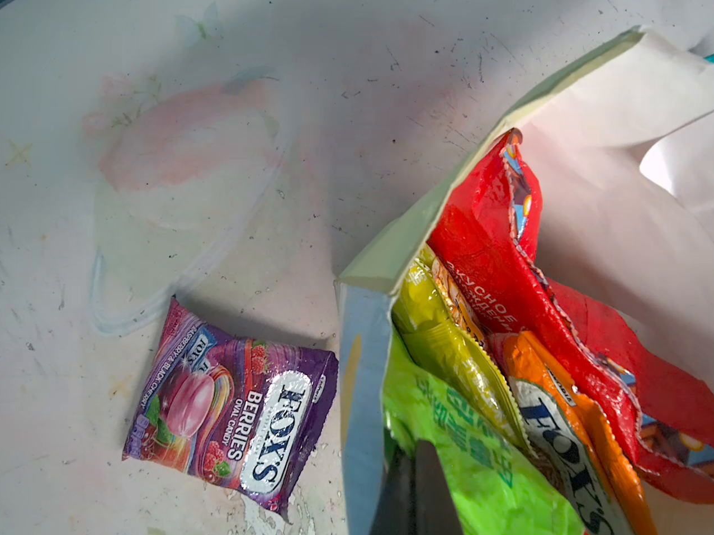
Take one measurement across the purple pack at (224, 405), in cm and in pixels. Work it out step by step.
True size ≈ 15.3 cm
Opposite edges: (147, 379), (317, 438)
Size in pixels = √((317 − 147)² + (438 − 379)²) = 180 px
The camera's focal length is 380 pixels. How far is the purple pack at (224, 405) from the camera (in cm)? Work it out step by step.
Distance = focal length × true size ÷ size in pixels = 380 × 15.3 ÷ 180 = 32.3 cm
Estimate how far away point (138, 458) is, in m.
0.321
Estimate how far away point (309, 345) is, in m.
0.355
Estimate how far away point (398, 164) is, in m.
0.370
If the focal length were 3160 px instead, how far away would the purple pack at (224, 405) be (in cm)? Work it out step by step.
Distance = focal length × true size ÷ size in pixels = 3160 × 15.3 ÷ 180 = 268.6 cm
